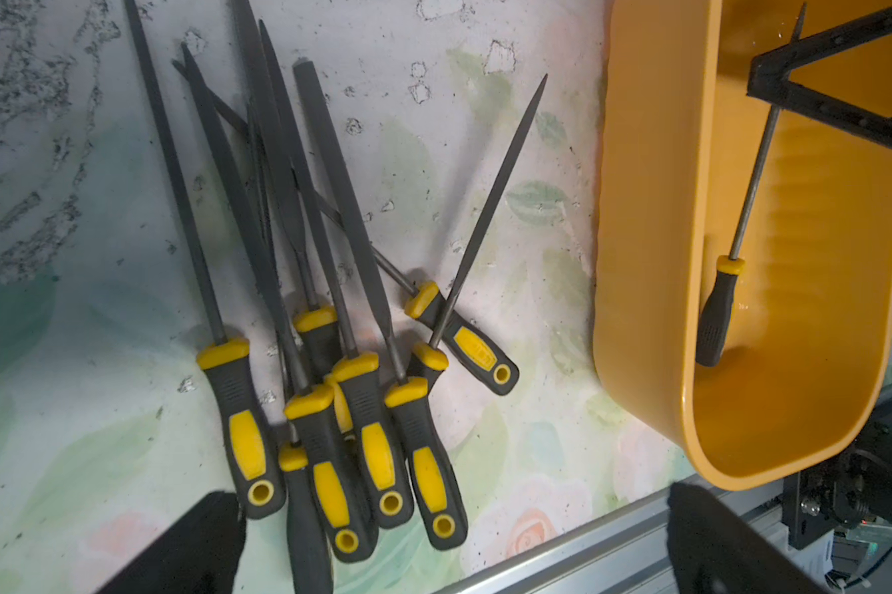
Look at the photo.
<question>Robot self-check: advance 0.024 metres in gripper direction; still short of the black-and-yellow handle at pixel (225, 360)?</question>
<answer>yes</answer>
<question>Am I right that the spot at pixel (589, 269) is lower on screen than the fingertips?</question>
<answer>no</answer>
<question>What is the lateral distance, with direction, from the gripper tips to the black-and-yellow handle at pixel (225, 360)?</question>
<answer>left by 0.078 metres</answer>
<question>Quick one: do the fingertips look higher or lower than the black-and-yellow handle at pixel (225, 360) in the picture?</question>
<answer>lower</answer>
